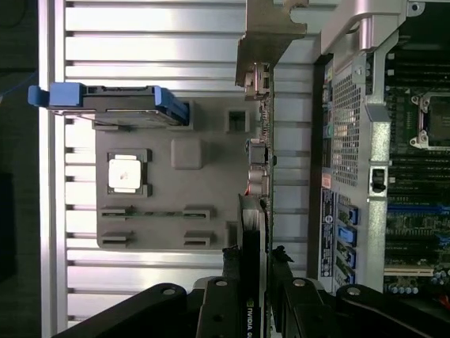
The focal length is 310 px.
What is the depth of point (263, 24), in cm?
11.3
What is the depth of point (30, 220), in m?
1.280
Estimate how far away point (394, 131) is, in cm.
40.6
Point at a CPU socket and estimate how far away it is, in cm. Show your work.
Pixel: (449, 125)
Edge pixels: (447, 149), (449, 92)
Apparent size = sqrt((449 - 447)^2 + (149 - 92)^2) = 57 px
Actual size ≈ 7.4 cm
Distance = focal length * actual size / apparent size = 310 * 7.4 / 57 = 40.2 cm
